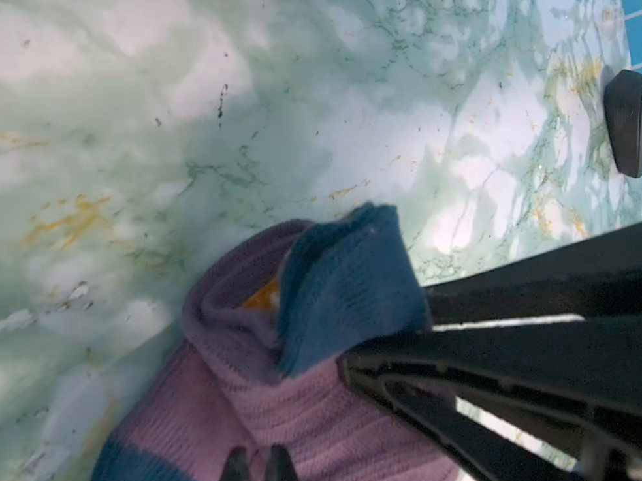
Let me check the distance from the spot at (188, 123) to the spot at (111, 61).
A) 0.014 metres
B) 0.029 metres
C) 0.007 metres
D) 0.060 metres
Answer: B
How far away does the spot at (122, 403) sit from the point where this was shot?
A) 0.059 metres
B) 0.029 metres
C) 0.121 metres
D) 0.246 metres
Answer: C
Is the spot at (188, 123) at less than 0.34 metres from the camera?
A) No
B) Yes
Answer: B
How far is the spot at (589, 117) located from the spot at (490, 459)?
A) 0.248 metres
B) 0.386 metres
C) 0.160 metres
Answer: B
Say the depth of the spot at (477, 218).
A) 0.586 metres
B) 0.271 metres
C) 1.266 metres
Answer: B
